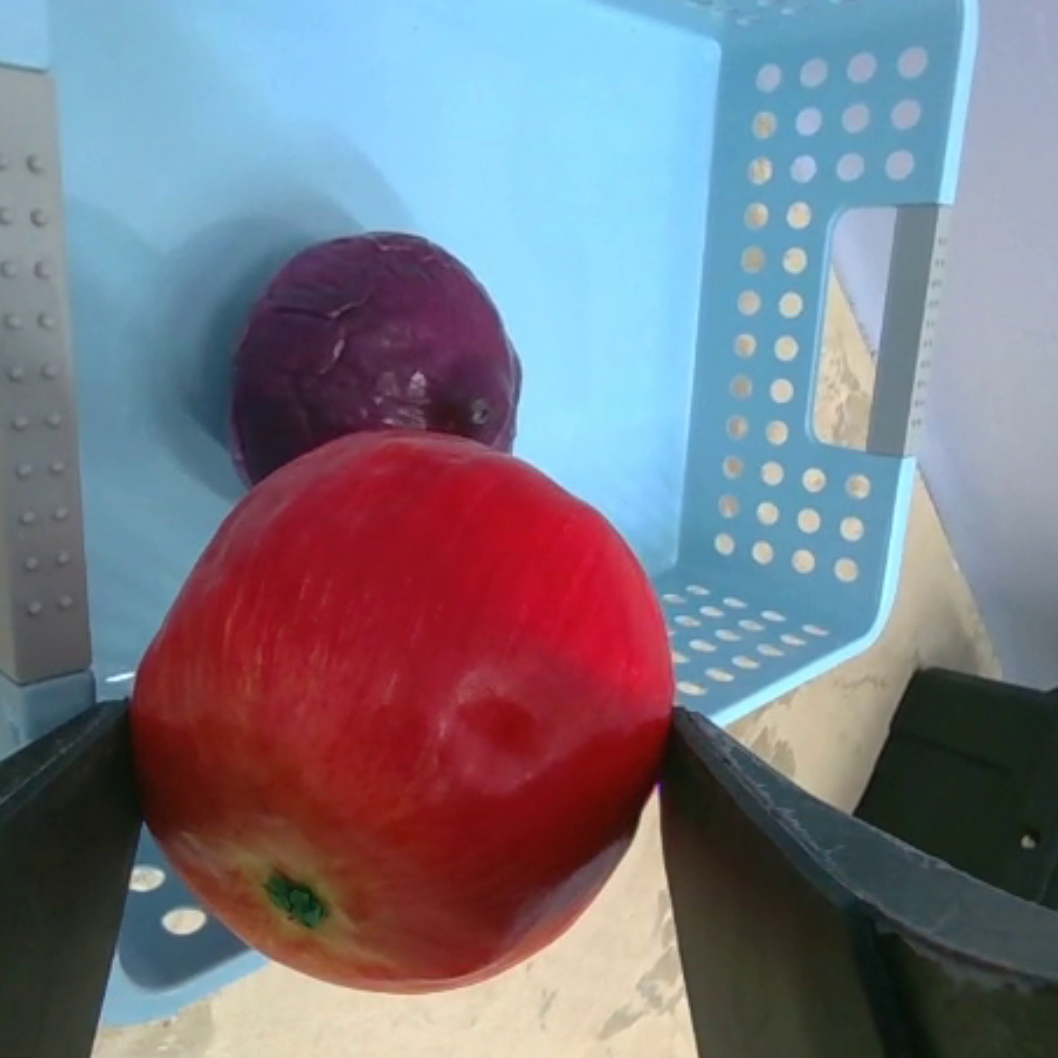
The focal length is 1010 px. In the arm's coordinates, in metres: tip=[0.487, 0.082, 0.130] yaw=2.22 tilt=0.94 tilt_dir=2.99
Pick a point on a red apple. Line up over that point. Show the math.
Red apple: at (387, 626)
Spot straight below the gripper: (403, 723)
Gap right in the picture ≈ -0.020 m
Gap up in the picture ≈ 0.024 m
Picture right, in the arm's axes = (cos(yaw), sin(yaw)) = (cos(2.22), sin(2.22)) = (-0.605, 0.797)
Picture up, in the arm's axes = (-sin(yaw), cos(yaw)) = (-0.797, -0.605)
Move = gap right × picture right + gap up × picture up = -0.020 × (-0.605, 0.797) + 0.024 × (-0.797, -0.605) = (-0.007, -0.030) m
Goal = tip + move = (0.487, 0.082) + (-0.007, -0.030) = (0.480, 0.052) m
Length of the move = √((-0.007)² + (-0.030)²) = 0.031 m
Lined up to begin with (within 0.02 m)? 0.031 ≥ 0.02, so no
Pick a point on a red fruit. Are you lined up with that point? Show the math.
Red fruit: at (401, 694)
Spot straight below the gripper: (403, 723)
Gap right in the picture ≈ -0.021 m
Gap up in the picture ≈ 0.017 m
Picture right, in the arm's axes = (cos(yaw), sin(yaw)) = (cos(2.22), sin(2.22)) = (-0.605, 0.797)
Picture up, in the arm's axes = (-sin(yaw), cos(yaw)) = (-0.797, -0.605)
Move = gap right × picture right + gap up × picture up = -0.021 × (-0.605, 0.797) + 0.017 × (-0.797, -0.605) = (-0.001, -0.027) m
Goal = tip + move = (0.487, 0.082) + (-0.001, -0.027) = (0.486, 0.055) m
Length of the move = √((-0.001)² + (-0.027)²) = 0.027 m
Lined up (within 0.02 m)? 0.027 ≥ 0.02, so no
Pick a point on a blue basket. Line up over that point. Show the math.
Blue basket: at (10, 345)
Spot straight below the gripper: (403, 723)
Gap right in the picture ≈ -0.040 m
Gap up in the picture ≈ 0.054 m
Picture right, in the arm's axes = (cos(yaw), sin(yaw)) = (cos(2.22), sin(2.22)) = (-0.605, 0.797)
Picture up, in the arm's axes = (-sin(yaw), cos(yaw)) = (-0.797, -0.605)
Move = gap right × picture right + gap up × picture up = -0.040 × (-0.605, 0.797) + 0.054 × (-0.797, -0.605) = (-0.019, -0.065) m
Goal = tip + move = (0.487, 0.082) + (-0.019, -0.065) = (0.468, 0.017) m
Length of the move = √((-0.019)² + (-0.065)²) = 0.068 m
Lined up to begin with (within 0.02 m)? 0.068 ≥ 0.02, so no
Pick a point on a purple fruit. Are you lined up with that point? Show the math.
Purple fruit: at (375, 356)
Spot straight below the gripper: (403, 723)
Gap right in the picture ≈ 0.045 m, ignoring height (the point only appears left of the landing spot because of the viewpoint)
Gap up in the picture ≈ 0.049 m
Picture right, in the arm's axes = (cos(yaw), sin(yaw)) = (cos(2.22), sin(2.22)) = (-0.605, 0.797)
Picture up, in the arm's axes = (-sin(yaw), cos(yaw)) = (-0.797, -0.605)
Move = gap right × picture right + gap up × picture up = 0.045 × (-0.605, 0.797) + 0.049 × (-0.797, -0.605) = (-0.066, 0.006) m
Goal = tip + move = (0.487, 0.082) + (-0.066, 0.006) = (0.421, 0.088) m
Length of the move = √((-0.066)² + 0.006²) = 0.066 m
Lined up (within 0.02 m)? 0.066 ≥ 0.02, so no
